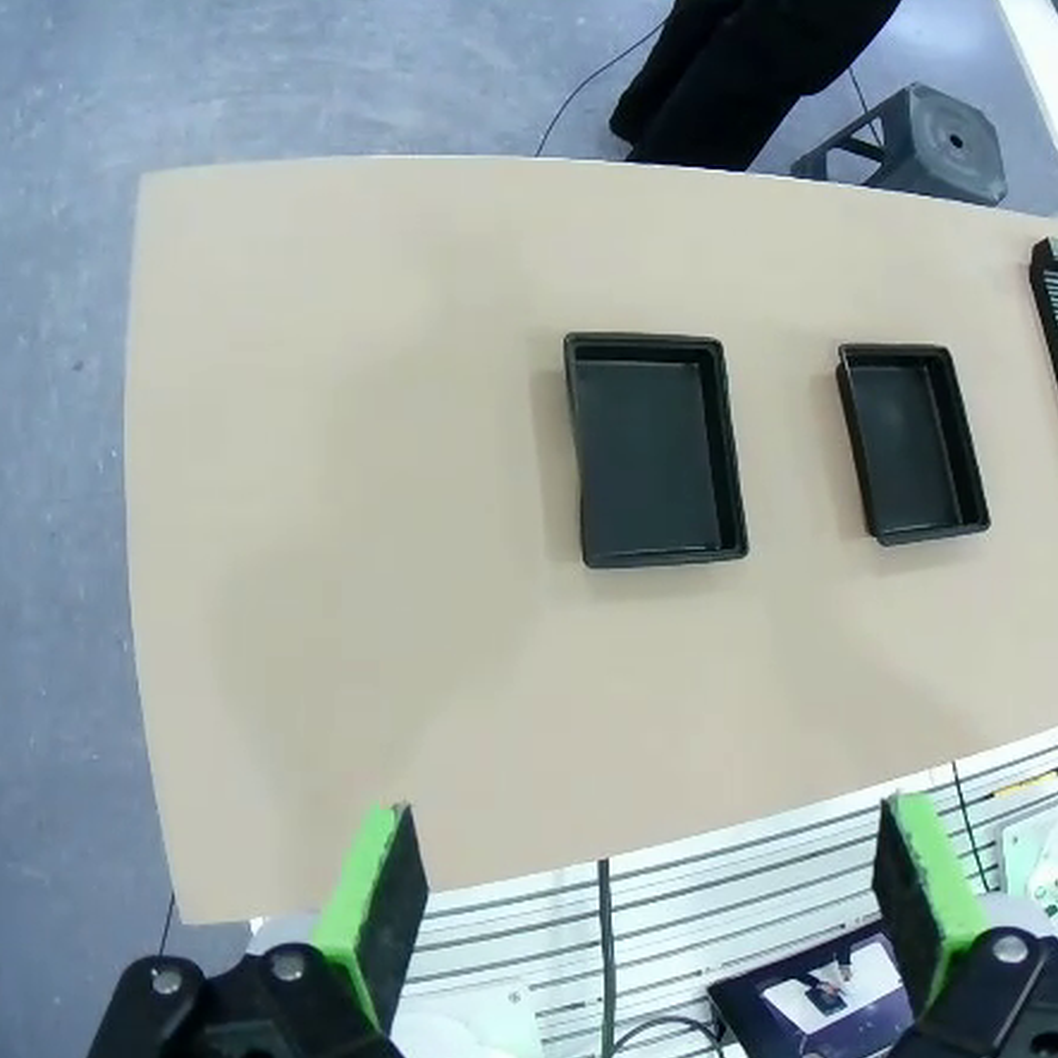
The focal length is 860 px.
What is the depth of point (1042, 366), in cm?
90.1
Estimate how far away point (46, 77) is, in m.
1.295
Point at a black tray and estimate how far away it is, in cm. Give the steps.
Location: (660, 500)
Opposite edges: (578, 454), (732, 440)
Apparent span = √((732 − 578)² + (454 − 440)²) = 155 px
Physical span ≈ 13.0 cm
Distance = focal length × physical span / apparent span = 860 × 13.0 / 155 = 72.1 cm
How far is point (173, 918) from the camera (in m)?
1.223
